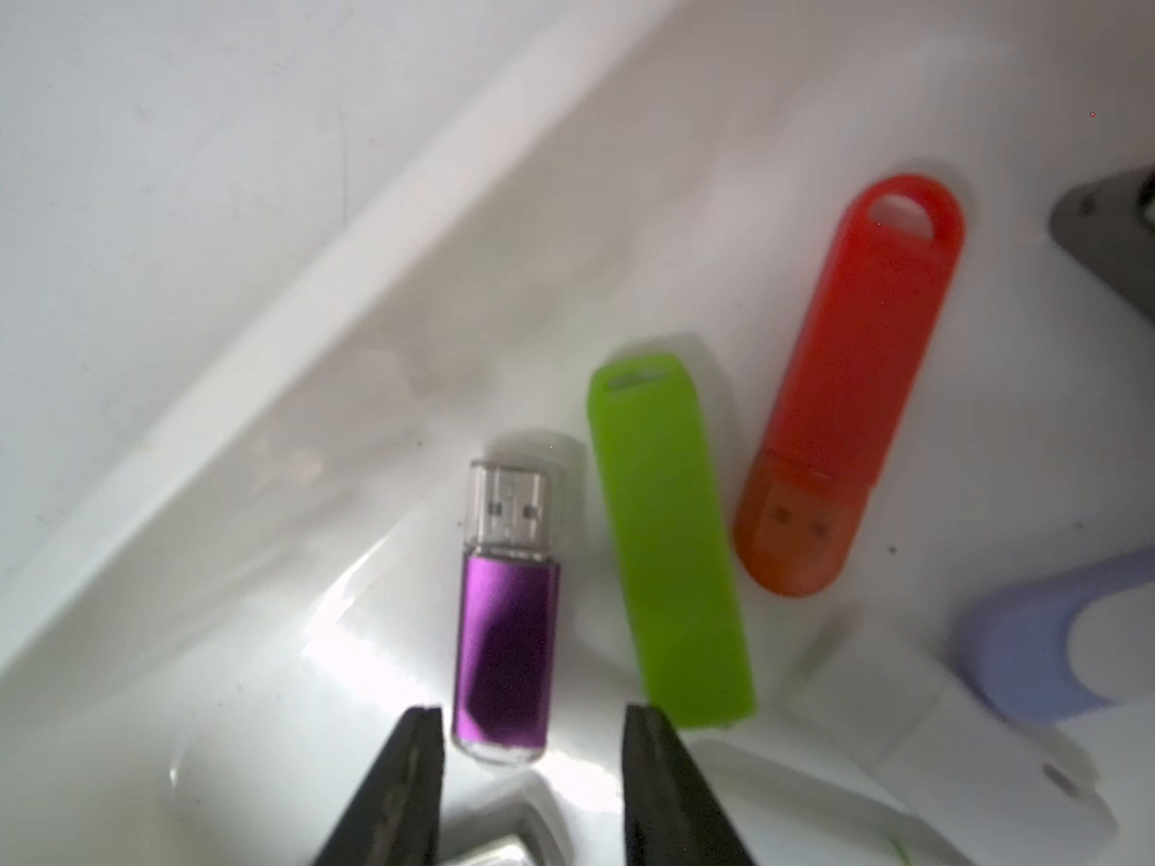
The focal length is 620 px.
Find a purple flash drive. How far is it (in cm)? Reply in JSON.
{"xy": [500, 662], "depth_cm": 10.7}
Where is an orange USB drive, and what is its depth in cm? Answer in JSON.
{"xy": [895, 251], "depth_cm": 9.3}
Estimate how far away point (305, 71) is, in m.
0.108
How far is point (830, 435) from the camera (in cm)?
9.7
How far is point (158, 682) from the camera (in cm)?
12.3
